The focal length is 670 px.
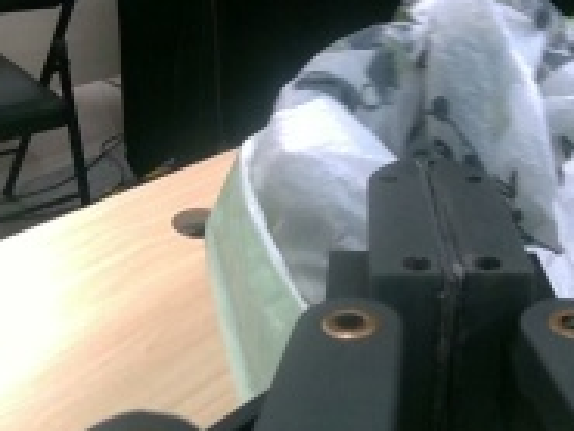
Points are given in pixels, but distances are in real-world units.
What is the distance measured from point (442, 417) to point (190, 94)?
5.559ft

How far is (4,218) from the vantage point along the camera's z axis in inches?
66.96

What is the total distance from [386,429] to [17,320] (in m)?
0.47

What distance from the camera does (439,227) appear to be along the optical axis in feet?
0.30

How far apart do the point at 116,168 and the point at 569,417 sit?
194.3 centimetres

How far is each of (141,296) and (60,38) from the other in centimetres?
100.1

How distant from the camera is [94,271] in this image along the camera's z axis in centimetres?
54.2

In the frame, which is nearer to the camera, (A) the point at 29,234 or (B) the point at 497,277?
(B) the point at 497,277

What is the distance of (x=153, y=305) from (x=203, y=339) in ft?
0.17

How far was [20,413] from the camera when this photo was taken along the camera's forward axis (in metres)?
0.42

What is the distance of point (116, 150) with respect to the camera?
194.9cm

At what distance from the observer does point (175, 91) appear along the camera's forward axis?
5.544 ft

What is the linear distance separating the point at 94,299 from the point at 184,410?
0.13m

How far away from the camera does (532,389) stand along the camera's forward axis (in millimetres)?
69

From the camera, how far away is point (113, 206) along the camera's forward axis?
0.63 m

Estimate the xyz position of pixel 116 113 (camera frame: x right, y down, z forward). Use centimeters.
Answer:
(-48.0, -29.5, 196.1)

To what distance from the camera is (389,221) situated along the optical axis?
9.4cm

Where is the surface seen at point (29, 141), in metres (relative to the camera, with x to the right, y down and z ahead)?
(-0.624, -0.186, 1.707)

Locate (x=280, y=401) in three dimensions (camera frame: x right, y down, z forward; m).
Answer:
(0.000, 0.017, 0.062)
